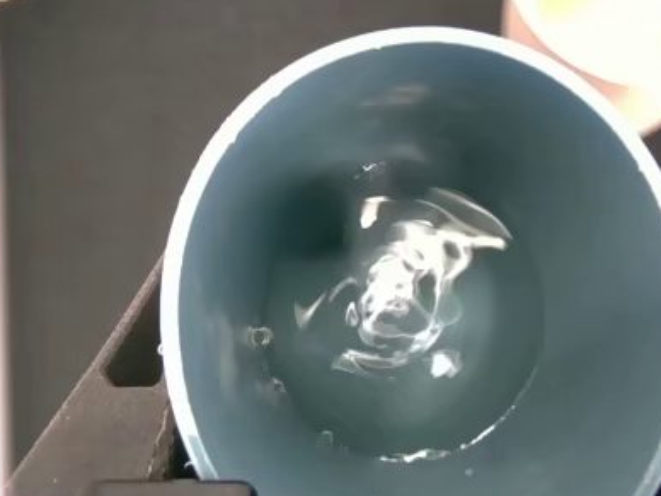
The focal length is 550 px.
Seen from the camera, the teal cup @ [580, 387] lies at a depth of 3.8 inches.
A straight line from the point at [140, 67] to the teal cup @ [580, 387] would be 11.0 inches long.
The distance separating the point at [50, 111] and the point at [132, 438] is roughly 11.2 inches.
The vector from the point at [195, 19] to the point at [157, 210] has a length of 4.2 inches.
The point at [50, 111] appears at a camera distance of 12.1 inches.
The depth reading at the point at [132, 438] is 2.9 inches.
